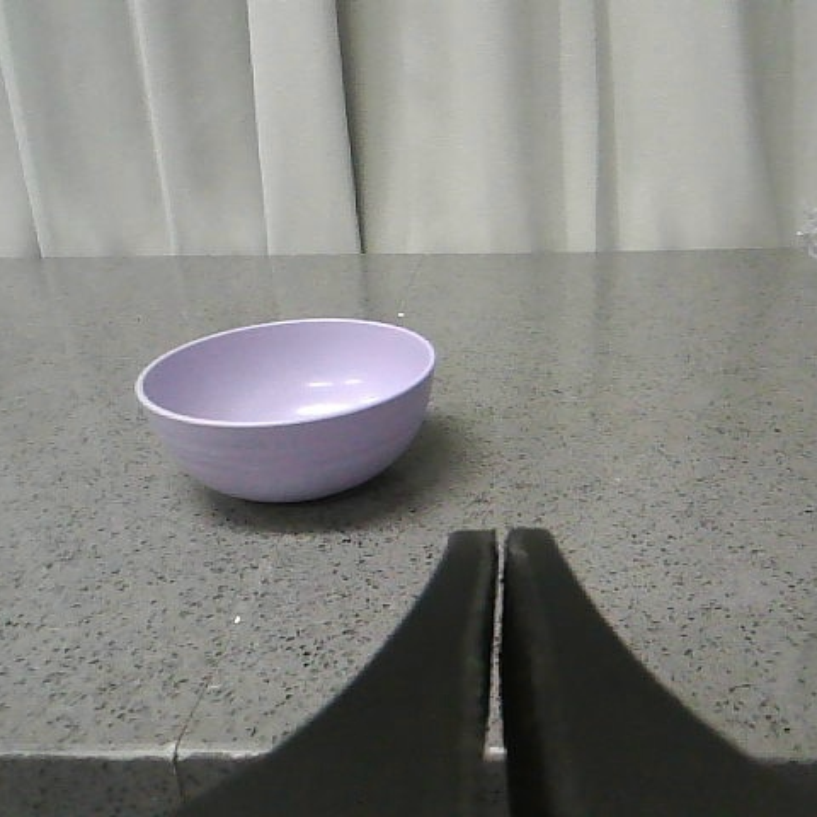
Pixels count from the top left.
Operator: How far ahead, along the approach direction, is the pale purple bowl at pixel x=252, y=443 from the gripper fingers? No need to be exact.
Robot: 20 centimeters along the approach axis.
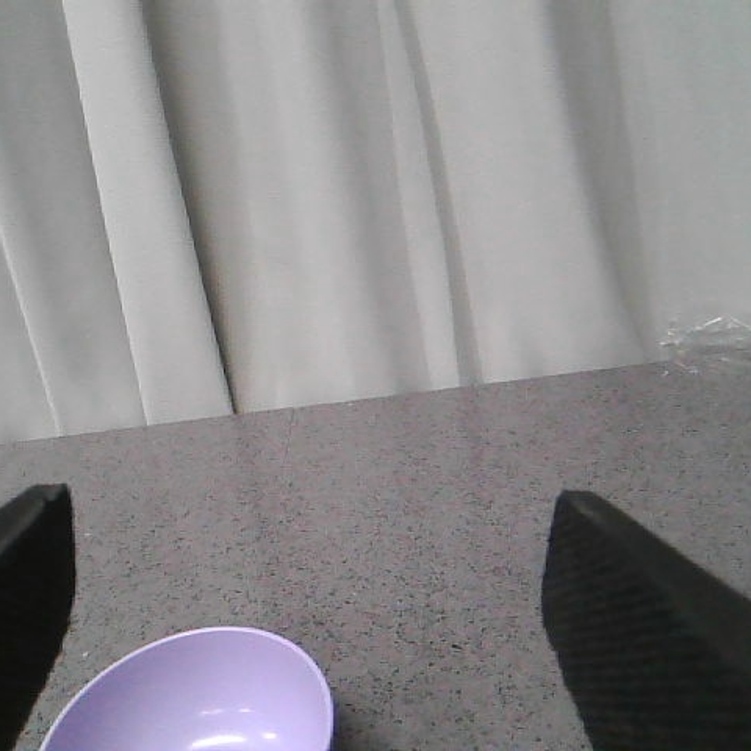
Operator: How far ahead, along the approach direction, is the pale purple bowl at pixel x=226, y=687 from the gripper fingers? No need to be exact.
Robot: 21 centimeters along the approach axis.
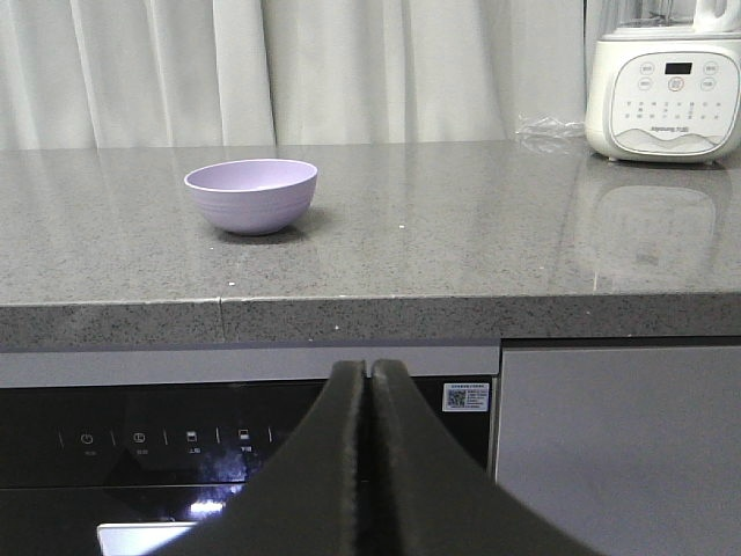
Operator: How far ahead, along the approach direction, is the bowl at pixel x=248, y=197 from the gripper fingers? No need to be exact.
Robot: 42 centimeters along the approach axis.
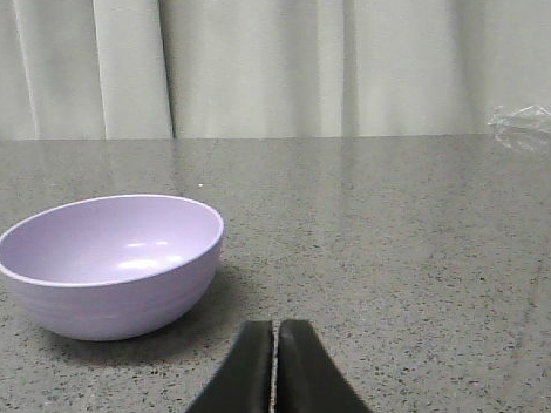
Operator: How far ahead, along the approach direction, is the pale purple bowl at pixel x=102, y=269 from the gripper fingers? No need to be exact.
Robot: 26 centimeters along the approach axis.
